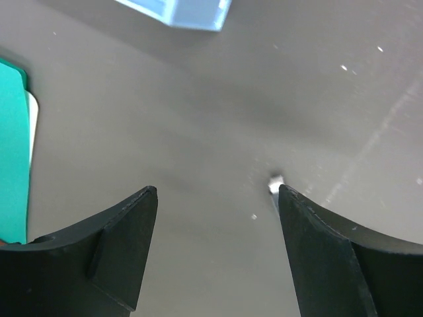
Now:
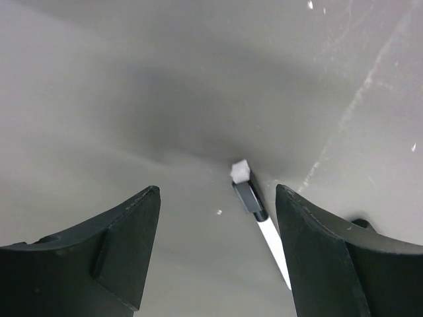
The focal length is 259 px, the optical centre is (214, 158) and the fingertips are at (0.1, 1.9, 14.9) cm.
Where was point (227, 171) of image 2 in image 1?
[264, 182]
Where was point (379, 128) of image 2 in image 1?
[391, 162]
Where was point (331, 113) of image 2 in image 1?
[353, 146]
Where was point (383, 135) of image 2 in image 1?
[394, 169]
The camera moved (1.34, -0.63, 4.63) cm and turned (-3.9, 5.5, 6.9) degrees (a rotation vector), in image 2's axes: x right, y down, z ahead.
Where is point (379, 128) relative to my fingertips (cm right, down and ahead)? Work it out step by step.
In image 1: (391, 162)
Lens distortion: small
With the camera's turn undone = (391, 162) rotated by (3.9, -5.5, -6.9) degrees = (356, 126)
Disparity in x = 356 - 379 = -23 px
Pixels from centre = 356 - 214 = 142 px
Depth = (focal length × move right - pixels from centre × move ahead) / disparity = (259 × 1.34 - 142 × 4.63) / (-23) = (347.06 - 657.46) / (-23) = -310.4 / (-23) = 13.5 cm
Right of the camera = (x - centre x) × depth / focal length = (379 - 214) × 13.5 / 259 = 8.6 cm
Down from the camera = (y - centre y) × depth / focal length = (128 - 158) × 13.5 / 259 = -1.6 cm
Offset = (right, down, depth) - fingertips = (8.6, -1.6, 13.5) - (0.1, 1.9, 14.9) = (8.5, -3.5, -1.4) cm
Would closing now pinch that exact spot? no
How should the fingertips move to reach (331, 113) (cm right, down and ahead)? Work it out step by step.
In image 1: (353, 146)
Lens distortion: small
With the camera's turn undone = (353, 146) rotated by (3.9, -5.5, -6.9) degrees = (320, 115)
Disparity in x = 320 - 331 = -11 px
Pixels from centre = 320 - 214 = 106 px
Depth = (focal length × move right - pixels from centre × move ahead) / disparity = (259 × 1.34 - 106 × 4.63) / (-11) = (347.06 - 490.78) / (-11) = -143.72 / (-11) = 13.1 cm
Right of the camera = (x - centre x) × depth / focal length = (331 - 214) × 13.1 / 259 = 5.9 cm
Down from the camera = (y - centre y) × depth / focal length = (113 - 158) × 13.1 / 259 = -2.3 cm
Offset = (right, down, depth) - fingertips = (5.9, -2.3, 13.1) - (0.1, 1.9, 14.9) = (5.8, -4.2, -1.8) cm
Would closing now pinch that exact spot? no
